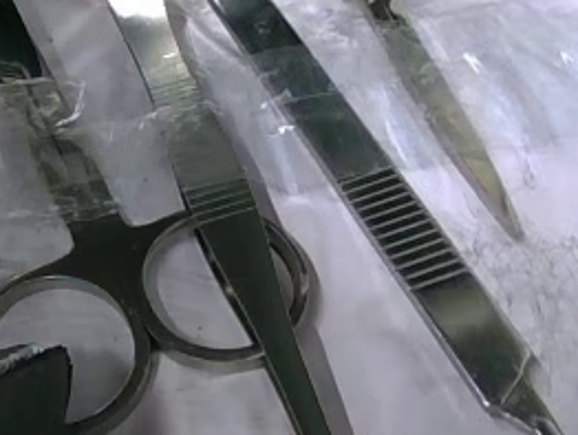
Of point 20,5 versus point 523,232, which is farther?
point 20,5

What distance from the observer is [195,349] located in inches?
4.55

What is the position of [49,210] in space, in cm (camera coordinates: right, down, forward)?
(-3.7, -0.1, 13.3)

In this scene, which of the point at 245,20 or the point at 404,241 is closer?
the point at 404,241

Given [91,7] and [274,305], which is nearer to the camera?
[274,305]

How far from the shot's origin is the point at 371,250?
13.1 cm

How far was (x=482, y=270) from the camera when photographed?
12.8 cm

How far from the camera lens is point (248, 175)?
0.469 feet

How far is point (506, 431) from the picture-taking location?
4.25 inches

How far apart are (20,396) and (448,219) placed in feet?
0.246

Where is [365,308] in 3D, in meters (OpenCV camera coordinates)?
(0.011, 0.013, 0.123)

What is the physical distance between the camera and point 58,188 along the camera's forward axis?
136mm

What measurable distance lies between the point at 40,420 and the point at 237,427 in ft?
0.095

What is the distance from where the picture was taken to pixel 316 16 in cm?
17.6

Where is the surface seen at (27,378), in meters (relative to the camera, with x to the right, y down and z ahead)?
(-0.026, 0.016, 0.085)

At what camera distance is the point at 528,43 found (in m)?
0.175

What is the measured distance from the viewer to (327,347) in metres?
0.118

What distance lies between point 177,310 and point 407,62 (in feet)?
0.238

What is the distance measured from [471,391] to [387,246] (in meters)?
0.027

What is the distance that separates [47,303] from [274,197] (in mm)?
39

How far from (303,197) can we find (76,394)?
4.8 cm
